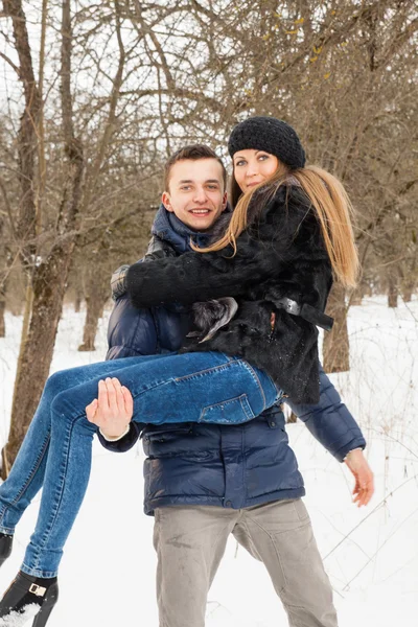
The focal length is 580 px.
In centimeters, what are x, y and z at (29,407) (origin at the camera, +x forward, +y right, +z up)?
(509, -156, -82)

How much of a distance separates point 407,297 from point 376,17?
4022mm

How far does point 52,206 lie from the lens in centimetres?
518

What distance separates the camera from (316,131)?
4.68 m

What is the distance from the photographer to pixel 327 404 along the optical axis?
206 centimetres

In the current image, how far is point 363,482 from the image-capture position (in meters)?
2.04

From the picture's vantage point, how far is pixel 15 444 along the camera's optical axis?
5.04 m

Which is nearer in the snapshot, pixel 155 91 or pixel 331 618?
pixel 331 618

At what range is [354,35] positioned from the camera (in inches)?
160

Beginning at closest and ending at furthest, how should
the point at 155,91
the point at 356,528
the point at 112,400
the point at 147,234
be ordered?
the point at 112,400 → the point at 356,528 → the point at 155,91 → the point at 147,234

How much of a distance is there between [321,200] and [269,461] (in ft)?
2.84

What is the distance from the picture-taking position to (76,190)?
5.17 metres

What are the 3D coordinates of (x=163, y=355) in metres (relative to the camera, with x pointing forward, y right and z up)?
(1.85, -0.14, -0.13)

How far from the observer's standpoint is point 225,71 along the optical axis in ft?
13.9

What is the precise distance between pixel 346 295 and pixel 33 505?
345cm

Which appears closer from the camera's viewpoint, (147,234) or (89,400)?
(89,400)

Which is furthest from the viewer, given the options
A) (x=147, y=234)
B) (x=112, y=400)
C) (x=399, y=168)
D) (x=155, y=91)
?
(x=147, y=234)

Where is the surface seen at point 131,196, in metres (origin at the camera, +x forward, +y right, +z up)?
(7.02, -0.94, 1.40)

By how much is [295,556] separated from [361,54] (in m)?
3.60

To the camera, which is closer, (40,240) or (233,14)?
(233,14)

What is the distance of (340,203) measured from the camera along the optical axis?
1991mm

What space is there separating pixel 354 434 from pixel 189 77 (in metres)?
3.46

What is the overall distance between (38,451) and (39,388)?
134 inches
